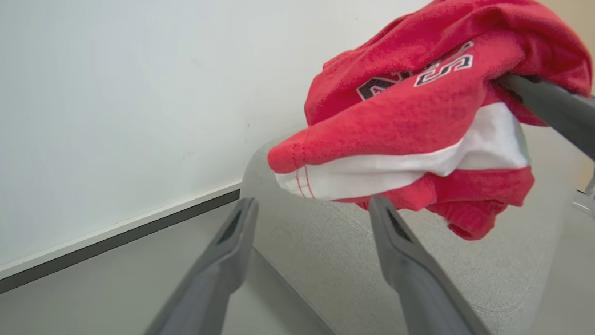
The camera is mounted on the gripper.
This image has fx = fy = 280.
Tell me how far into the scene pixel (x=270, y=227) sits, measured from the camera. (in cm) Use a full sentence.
The depth of pixel (x=270, y=227) is 53.9 centimetres.
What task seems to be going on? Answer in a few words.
Handling a piece of clothing
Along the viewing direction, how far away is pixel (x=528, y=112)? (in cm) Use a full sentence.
Pixel (x=528, y=112) sits 14.9 centimetres from the camera.
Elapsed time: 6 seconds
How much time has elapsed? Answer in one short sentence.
The elapsed time is 6 seconds.
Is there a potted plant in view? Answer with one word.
No
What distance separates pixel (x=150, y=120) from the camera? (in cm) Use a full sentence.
The z-distance from the camera to pixel (x=150, y=120) is 64.4 centimetres.
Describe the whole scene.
A bunched-up red garment with white trim and dark, white-outlined lettering or numbers hangs over a dark bar at the upper right. Behind it are a smooth grey surface and a pale wall with a dark strip along its base. Two grey gripper fingers reach up from the bottom of the view.
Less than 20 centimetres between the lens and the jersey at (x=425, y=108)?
Yes
